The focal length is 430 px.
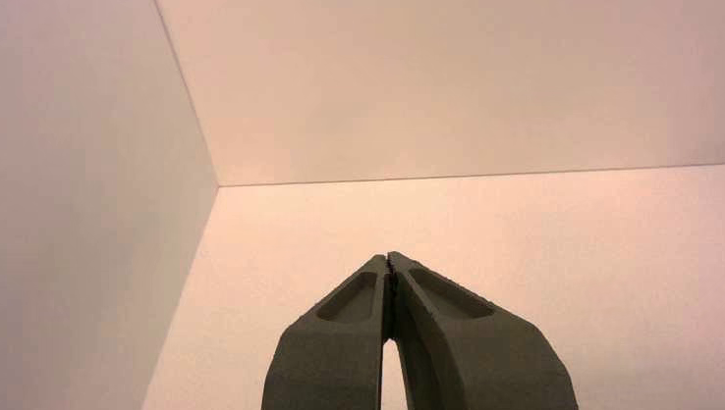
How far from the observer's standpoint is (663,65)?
0.583 metres

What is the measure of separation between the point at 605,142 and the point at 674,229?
0.160m

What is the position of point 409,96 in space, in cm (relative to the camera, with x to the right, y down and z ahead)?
(6.8, -15.8, 61.6)

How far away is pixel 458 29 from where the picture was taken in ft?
1.805

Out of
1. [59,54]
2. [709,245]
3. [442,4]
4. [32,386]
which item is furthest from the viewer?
[709,245]

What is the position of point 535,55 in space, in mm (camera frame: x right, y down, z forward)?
(236, -204, 574)

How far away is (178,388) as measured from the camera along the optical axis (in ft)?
1.618

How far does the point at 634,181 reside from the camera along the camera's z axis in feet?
2.224

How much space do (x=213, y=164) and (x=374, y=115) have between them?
11.05 inches

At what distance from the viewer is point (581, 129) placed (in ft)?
2.149

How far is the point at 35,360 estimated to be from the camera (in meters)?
0.347

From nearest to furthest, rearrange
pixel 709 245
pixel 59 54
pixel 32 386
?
pixel 32 386
pixel 59 54
pixel 709 245

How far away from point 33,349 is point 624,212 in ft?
2.395

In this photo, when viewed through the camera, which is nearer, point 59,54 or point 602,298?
point 59,54

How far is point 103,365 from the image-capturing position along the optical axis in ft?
1.399

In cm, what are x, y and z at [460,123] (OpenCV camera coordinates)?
(14.9, -12.5, 64.6)

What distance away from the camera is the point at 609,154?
686 millimetres

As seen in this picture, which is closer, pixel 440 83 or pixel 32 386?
pixel 32 386

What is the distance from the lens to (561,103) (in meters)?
0.624

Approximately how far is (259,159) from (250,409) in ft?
1.239

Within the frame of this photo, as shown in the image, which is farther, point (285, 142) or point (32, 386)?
point (285, 142)

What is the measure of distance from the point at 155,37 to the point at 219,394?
17.64 inches

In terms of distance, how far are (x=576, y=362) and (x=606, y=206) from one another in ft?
0.886
